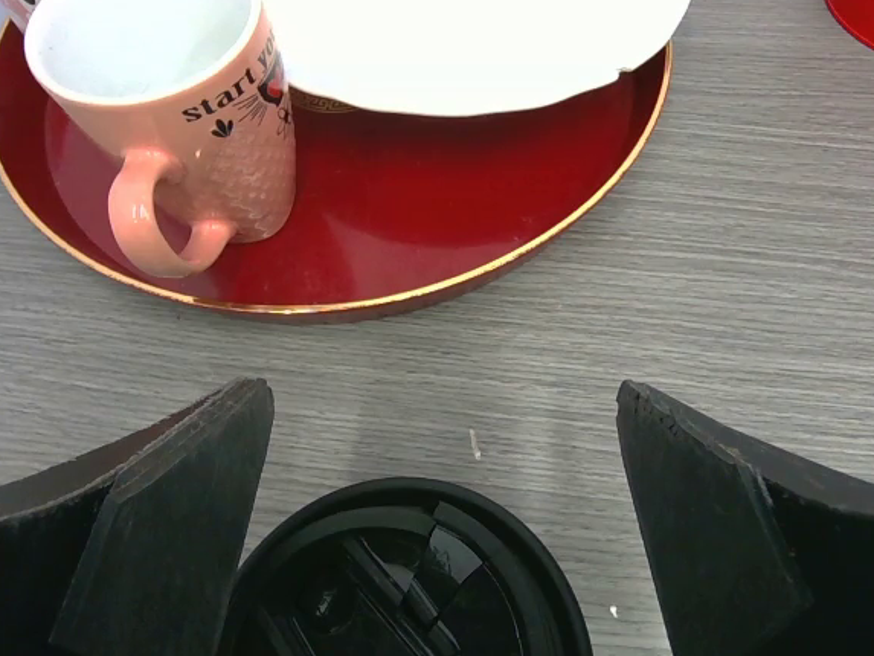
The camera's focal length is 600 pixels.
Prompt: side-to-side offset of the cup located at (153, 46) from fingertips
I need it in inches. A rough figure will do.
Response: 4 inches to the left

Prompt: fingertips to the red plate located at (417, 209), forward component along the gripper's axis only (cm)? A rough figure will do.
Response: ~11 centimeters

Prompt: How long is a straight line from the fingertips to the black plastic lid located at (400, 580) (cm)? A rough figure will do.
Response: ~4 centimeters

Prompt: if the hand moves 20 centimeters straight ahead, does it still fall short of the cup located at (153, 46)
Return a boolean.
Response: false

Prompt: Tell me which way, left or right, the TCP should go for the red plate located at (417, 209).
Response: left

